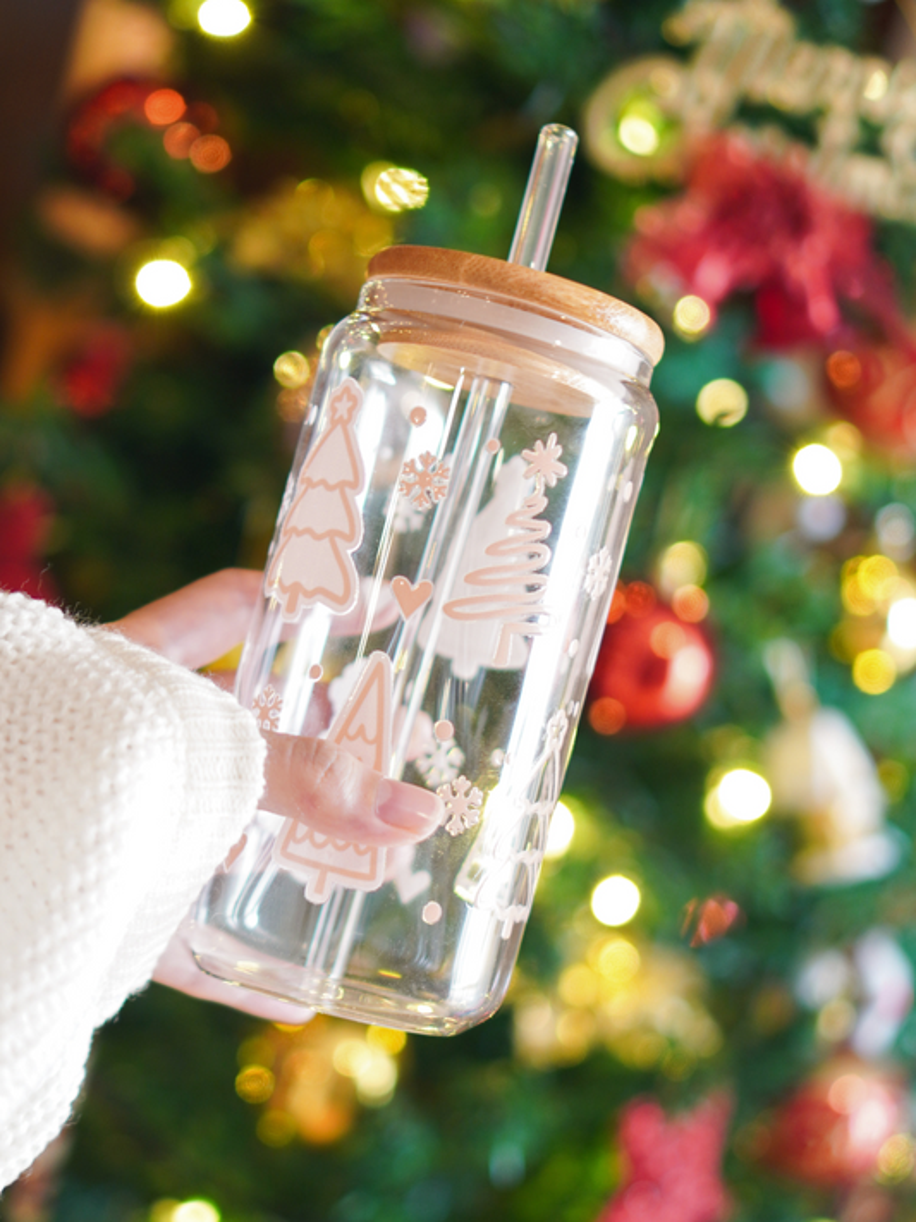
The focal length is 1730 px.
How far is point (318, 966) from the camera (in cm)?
37.6
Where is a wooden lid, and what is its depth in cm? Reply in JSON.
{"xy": [523, 291], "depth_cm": 35.6}
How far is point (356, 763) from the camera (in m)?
0.359
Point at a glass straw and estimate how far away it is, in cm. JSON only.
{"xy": [543, 196], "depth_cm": 37.9}
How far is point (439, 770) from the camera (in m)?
0.370
